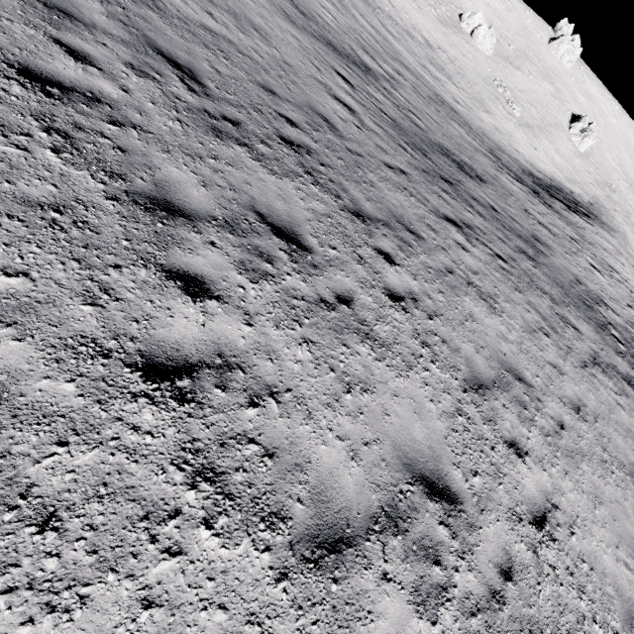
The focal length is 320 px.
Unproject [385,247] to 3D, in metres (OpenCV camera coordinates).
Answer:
(1.44, -1.46, 6.63)

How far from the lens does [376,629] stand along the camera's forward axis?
2.83 m

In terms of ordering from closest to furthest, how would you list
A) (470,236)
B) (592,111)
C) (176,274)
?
(176,274)
(470,236)
(592,111)

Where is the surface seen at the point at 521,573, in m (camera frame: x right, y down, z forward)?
(2.68, 3.36, 4.16)

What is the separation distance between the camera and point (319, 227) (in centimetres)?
566

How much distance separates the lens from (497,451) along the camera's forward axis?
5.14m

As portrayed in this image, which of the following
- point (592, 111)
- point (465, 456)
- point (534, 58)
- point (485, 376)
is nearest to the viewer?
point (465, 456)

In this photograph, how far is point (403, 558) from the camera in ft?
10.9

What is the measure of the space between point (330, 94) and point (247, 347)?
417 inches

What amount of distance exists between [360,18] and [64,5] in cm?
2942

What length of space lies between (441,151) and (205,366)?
55.4 feet

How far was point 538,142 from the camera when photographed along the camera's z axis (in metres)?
47.1

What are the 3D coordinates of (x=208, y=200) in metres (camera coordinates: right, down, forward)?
(-1.52, -1.63, 4.43)

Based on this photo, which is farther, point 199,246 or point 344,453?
point 199,246

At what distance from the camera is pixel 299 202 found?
5730 millimetres

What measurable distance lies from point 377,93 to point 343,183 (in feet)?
36.0

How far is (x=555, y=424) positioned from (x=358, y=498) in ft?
18.8

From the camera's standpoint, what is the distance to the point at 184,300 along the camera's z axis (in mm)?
3402

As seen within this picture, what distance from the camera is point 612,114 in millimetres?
68938

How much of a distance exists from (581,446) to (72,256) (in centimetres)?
955

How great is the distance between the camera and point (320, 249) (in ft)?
17.5

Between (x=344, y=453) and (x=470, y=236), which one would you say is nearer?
(x=344, y=453)

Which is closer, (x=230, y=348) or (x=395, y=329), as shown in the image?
(x=230, y=348)
